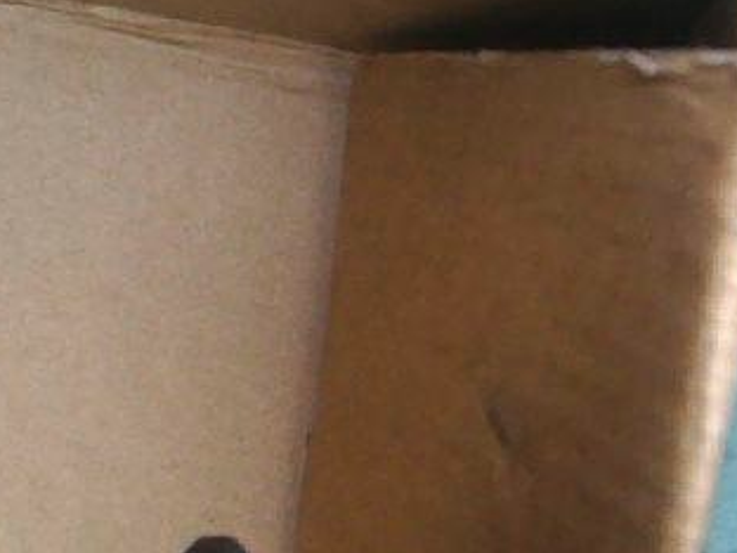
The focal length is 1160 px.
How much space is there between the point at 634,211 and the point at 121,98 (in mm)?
119

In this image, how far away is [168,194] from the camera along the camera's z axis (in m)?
0.20

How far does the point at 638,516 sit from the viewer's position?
0.09m

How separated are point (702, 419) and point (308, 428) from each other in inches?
4.49

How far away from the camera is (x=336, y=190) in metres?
0.19

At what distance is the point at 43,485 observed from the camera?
7.99 inches

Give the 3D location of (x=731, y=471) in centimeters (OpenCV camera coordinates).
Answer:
(6.1, 3.3, 19.4)

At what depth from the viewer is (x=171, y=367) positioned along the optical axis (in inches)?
7.82

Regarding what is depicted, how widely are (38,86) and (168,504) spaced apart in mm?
73

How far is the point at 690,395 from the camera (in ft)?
0.29

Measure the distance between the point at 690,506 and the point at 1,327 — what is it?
14.2cm

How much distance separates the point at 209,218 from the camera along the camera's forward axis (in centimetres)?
19.6

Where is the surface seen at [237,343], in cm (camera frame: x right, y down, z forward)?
(-2.2, 1.1, 19.7)

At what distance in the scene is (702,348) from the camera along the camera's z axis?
0.288 feet

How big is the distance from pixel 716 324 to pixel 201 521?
0.13 m

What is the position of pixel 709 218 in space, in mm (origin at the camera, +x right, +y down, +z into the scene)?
(26, -4, 88)

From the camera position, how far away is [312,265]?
19.3 cm
